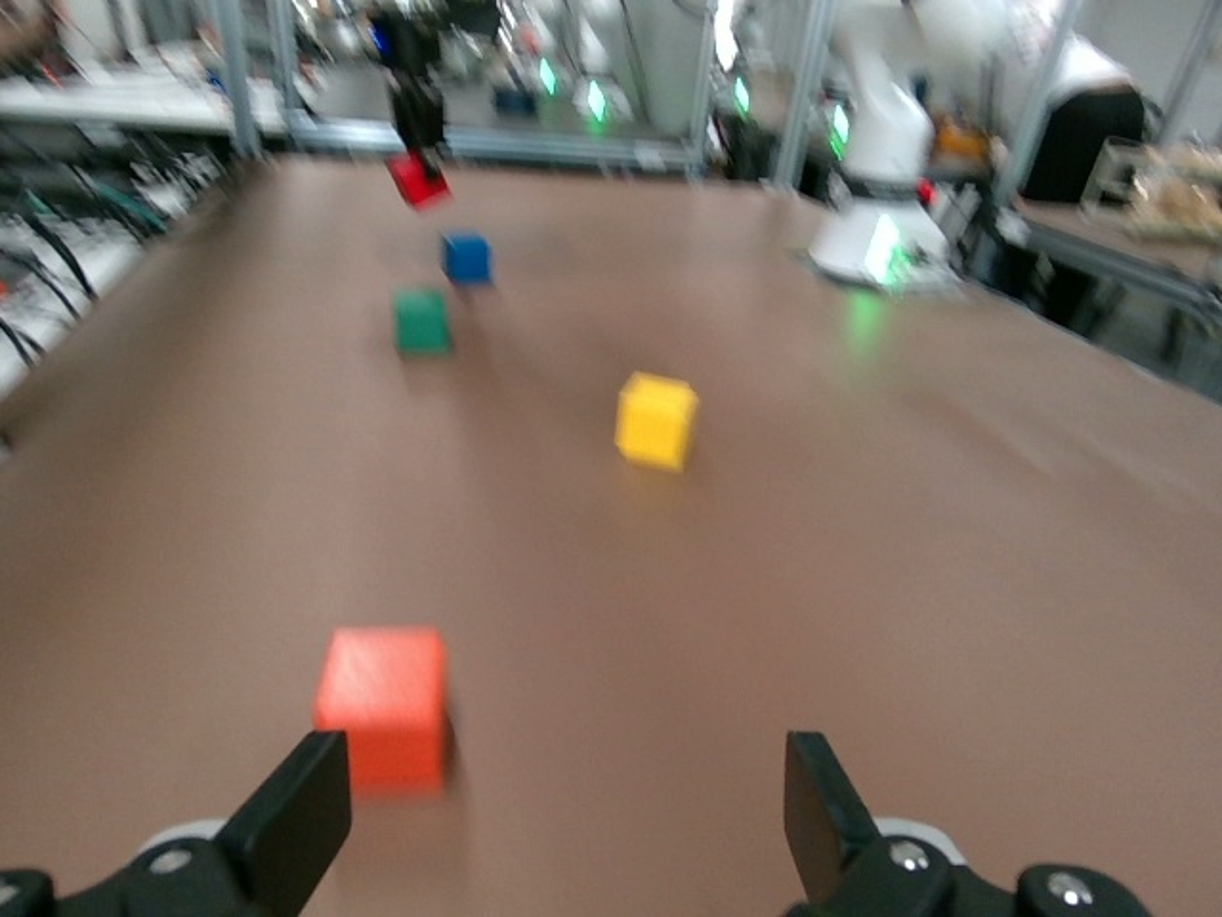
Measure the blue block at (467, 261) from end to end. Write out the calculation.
Actual size ~ 6.2 cm
Endpoints: (467, 234), (467, 283)
Size in pixels = 283 - 234 = 49 px
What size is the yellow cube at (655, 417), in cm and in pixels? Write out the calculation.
Actual size ~ 7.3 cm
Endpoints: (646, 463), (663, 377)
Size in pixels = sqrt((663 - 646)**2 + (463 - 377)**2) = 88 px
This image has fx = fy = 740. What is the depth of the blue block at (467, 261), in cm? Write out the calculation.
Distance from the camera = focal length * actual size / size in pixels = 740 * 6.2 / 49 = 93.6 cm
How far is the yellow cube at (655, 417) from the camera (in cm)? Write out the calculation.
Distance from the camera = focal length * actual size / size in pixels = 740 * 7.3 / 88 = 61.4 cm
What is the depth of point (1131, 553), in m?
0.560
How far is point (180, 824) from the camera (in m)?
0.310
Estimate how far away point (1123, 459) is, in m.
0.701
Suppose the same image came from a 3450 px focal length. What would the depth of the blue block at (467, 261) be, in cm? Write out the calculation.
Distance from the camera = focal length * actual size / size in pixels = 3450 * 6.2 / 49 = 436.5 cm
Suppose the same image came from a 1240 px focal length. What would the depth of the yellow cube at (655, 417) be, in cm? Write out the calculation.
Distance from the camera = focal length * actual size / size in pixels = 1240 * 7.3 / 88 = 102.9 cm
